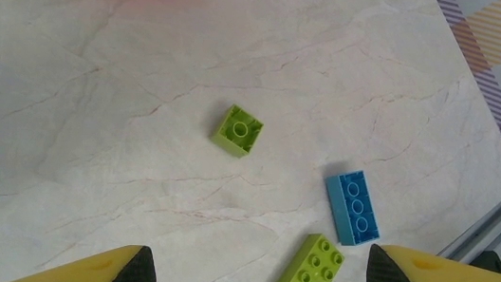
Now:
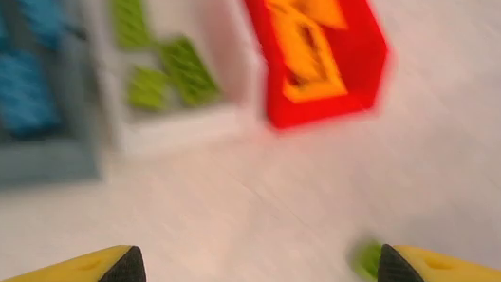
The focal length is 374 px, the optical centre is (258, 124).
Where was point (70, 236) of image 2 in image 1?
out of view
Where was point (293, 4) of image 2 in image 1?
out of view
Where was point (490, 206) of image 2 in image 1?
[365, 78]
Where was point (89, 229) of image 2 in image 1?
out of view
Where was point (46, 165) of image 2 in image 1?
out of view
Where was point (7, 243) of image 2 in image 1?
out of view
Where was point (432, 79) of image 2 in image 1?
out of view
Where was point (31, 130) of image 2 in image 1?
out of view
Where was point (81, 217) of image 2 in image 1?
out of view
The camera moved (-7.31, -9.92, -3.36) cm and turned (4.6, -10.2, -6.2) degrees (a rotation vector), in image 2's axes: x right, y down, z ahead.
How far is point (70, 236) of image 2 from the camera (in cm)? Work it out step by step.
Match in image 1: out of view, so can't triangulate
Estimated depth ≈ 28.7 cm
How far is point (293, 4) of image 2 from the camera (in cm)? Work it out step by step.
Match in image 1: out of view, so can't triangulate
Estimated depth ≈ 38.4 cm
